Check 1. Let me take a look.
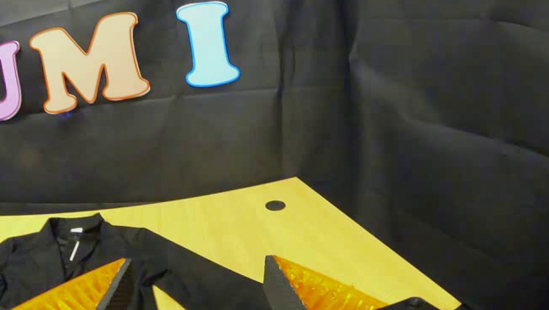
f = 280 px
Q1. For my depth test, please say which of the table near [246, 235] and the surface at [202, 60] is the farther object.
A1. I'd go with the surface at [202, 60].

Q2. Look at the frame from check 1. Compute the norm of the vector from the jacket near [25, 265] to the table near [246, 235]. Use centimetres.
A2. About 49.6 cm apart.

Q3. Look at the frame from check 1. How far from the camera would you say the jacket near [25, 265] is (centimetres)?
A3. About 36.0 cm.

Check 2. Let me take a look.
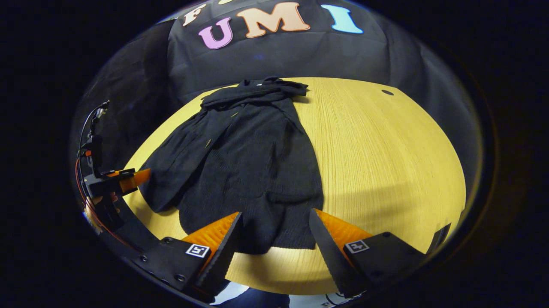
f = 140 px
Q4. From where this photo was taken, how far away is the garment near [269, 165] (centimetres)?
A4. The camera is 19.7 cm from the garment near [269, 165].

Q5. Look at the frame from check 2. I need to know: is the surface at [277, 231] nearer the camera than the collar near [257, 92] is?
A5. yes

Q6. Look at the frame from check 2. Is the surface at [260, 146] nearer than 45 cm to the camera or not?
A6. yes

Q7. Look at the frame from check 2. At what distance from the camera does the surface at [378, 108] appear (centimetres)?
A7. That's 26.5 cm.

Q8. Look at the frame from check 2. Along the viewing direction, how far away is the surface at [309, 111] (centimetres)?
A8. Around 28.8 cm.

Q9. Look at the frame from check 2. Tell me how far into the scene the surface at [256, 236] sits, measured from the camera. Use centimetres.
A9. Looks like 13.7 cm.

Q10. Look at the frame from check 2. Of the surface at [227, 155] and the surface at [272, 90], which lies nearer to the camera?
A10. It looks like the surface at [227, 155] is nearer.

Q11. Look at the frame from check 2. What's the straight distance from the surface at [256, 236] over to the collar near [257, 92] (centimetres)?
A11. I get 36.7 cm.

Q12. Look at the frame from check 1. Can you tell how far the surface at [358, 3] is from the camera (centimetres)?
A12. That's 82.6 cm.

